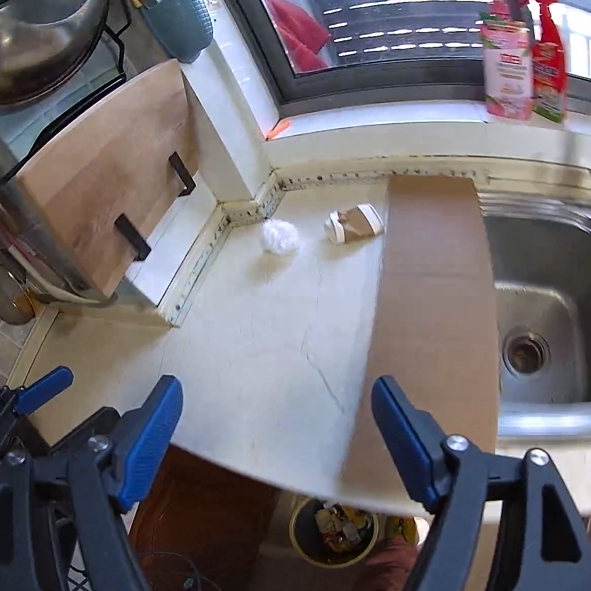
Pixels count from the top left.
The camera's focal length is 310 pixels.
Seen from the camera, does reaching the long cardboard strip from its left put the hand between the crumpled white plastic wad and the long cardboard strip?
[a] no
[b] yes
b
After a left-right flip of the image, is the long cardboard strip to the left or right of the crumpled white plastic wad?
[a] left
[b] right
a
